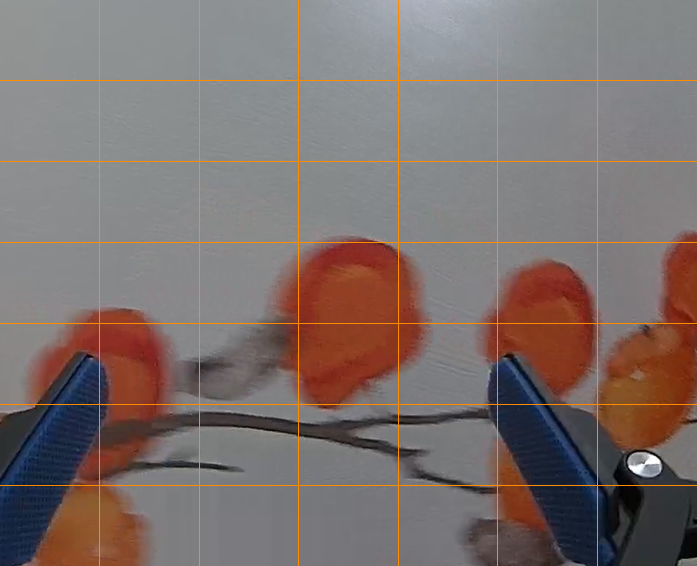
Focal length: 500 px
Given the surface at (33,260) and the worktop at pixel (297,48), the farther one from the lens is the worktop at pixel (297,48).
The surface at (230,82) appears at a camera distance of 0.204 meters.
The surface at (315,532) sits 0.153 meters from the camera.
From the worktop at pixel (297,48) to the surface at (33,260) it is 0.149 meters.
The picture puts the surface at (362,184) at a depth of 0.192 meters.
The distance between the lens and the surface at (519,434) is 0.098 meters.
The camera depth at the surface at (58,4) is 0.219 meters.
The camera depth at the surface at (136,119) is 0.196 meters.
